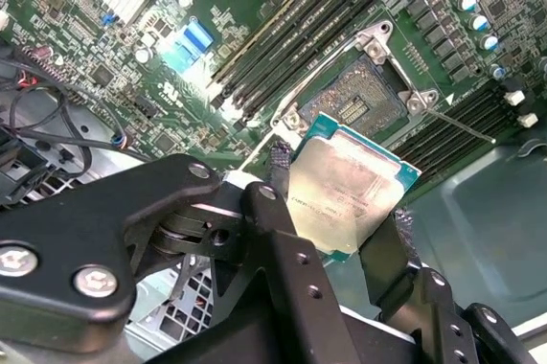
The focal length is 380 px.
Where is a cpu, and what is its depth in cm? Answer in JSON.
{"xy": [354, 182], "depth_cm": 14.0}
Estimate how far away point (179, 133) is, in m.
0.279
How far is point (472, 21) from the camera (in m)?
0.227
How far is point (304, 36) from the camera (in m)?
0.238
